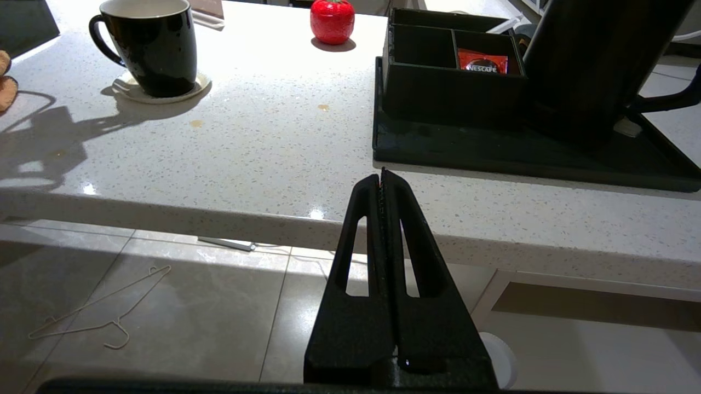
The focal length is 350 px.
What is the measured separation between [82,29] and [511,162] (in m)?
0.673

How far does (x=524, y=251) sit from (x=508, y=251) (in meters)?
0.014

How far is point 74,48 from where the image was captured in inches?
20.12

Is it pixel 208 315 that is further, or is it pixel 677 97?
pixel 208 315

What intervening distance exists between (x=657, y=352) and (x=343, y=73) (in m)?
1.361

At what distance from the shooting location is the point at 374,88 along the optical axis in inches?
19.12

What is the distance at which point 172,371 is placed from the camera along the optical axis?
100.9cm

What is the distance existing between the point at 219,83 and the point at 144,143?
5.71 inches

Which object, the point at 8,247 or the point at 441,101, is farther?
the point at 8,247

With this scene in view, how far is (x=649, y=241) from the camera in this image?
0.309 meters

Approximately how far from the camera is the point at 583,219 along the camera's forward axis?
1.064ft

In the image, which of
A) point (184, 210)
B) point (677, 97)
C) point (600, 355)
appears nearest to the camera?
point (184, 210)

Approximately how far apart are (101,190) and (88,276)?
1159mm

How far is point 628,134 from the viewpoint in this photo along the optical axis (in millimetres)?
416

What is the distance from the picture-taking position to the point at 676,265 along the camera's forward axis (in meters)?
0.298

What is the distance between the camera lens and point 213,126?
39.6 cm

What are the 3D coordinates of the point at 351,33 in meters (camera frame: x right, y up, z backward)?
(-0.002, 0.282, -0.594)

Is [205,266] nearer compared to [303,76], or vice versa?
[303,76]

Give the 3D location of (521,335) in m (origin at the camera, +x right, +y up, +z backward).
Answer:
(0.551, -0.447, -1.135)

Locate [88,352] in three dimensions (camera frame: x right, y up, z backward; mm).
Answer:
(-788, -460, -1036)

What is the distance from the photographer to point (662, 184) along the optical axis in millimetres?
357

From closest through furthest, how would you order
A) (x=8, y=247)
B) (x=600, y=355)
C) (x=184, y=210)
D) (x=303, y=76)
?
(x=184, y=210) < (x=303, y=76) < (x=600, y=355) < (x=8, y=247)

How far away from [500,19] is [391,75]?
0.637 feet
